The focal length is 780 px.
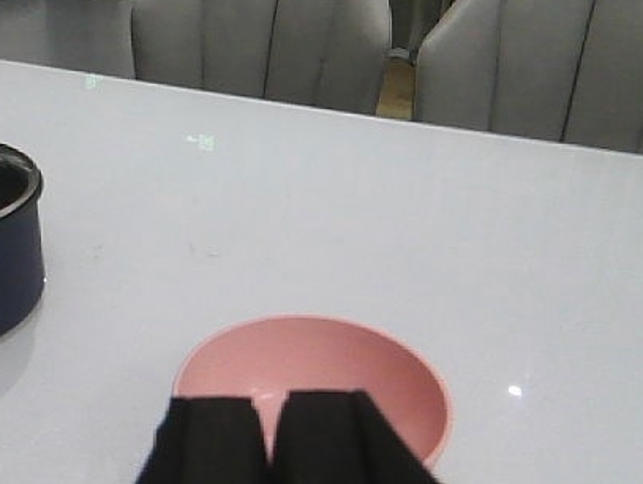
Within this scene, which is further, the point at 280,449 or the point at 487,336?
the point at 487,336

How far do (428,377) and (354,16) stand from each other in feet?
3.38

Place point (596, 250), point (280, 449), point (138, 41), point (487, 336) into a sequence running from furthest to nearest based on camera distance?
point (138, 41) → point (596, 250) → point (487, 336) → point (280, 449)

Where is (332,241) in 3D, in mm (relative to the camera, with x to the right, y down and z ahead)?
(9, -1, 648)

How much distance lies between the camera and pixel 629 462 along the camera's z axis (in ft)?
1.45

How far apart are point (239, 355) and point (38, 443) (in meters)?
0.12

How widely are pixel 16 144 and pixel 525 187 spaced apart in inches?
20.27

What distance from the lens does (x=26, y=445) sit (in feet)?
1.34

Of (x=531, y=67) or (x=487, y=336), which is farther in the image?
(x=531, y=67)

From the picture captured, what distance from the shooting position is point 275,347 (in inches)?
17.06

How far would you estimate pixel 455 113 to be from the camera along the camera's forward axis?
50.50 inches

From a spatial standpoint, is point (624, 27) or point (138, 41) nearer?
point (624, 27)

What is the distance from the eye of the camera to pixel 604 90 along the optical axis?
4.188 ft

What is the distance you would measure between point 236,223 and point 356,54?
0.74 metres

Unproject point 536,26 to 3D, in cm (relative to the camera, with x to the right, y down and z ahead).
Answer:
(34.1, -34.4, 128.5)

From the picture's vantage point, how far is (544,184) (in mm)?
788

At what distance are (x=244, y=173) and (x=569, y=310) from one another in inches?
13.05

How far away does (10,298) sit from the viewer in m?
0.48

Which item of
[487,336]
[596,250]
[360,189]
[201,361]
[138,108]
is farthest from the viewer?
[138,108]

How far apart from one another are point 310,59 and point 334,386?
105.7 centimetres

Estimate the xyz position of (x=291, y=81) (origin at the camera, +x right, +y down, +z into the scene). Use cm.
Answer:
(-5.6, -29.8, 144.5)

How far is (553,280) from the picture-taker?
617mm

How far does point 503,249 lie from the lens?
657mm
